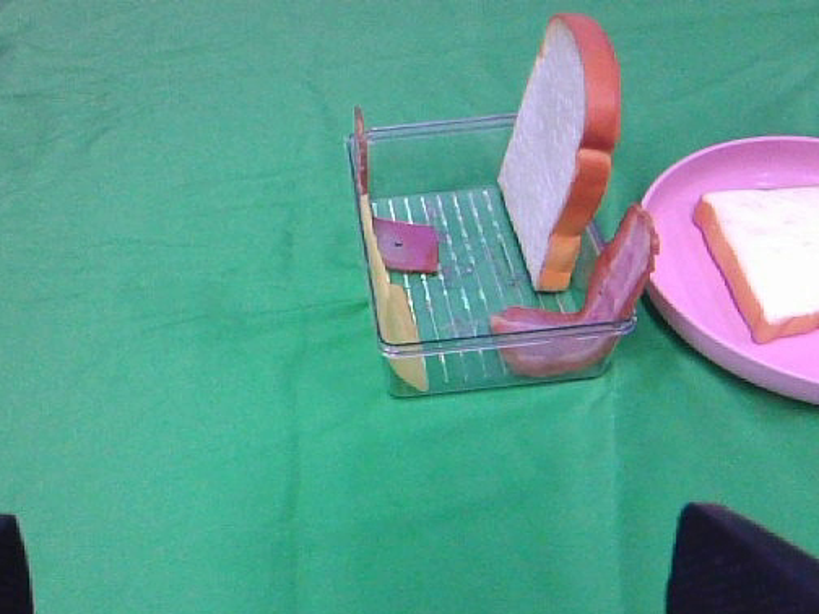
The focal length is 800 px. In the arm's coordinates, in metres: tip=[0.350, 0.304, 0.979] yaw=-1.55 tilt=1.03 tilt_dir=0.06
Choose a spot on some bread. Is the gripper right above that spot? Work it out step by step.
Bread: at (790, 247)
Spot straight below the gripper: below the image
Gap right in the image ≈ 0.248 m
Gap up in the image ≈ 0.287 m
Image right, in the arm's axes = (cos(yaw), sin(yaw)) = (cos(-1.55), sin(-1.55)) = (0.021, -1.000)
Image up, in the arm's axes = (-sin(yaw), cos(yaw)) = (1.000, 0.021)
Move = gap right × image right + gap up × image up = 0.248 × (0.021, -1.000) + 0.287 × (1.000, 0.021) = (0.292, -0.242) m
Goal = tip + move = (0.350, 0.304) + (0.292, -0.242) = (0.642, 0.062) m
Distance to move = √(0.292² + (-0.242)²) = 0.379 m
Lined up (within 0.02 m)? 0.379 ≥ 0.02, so no
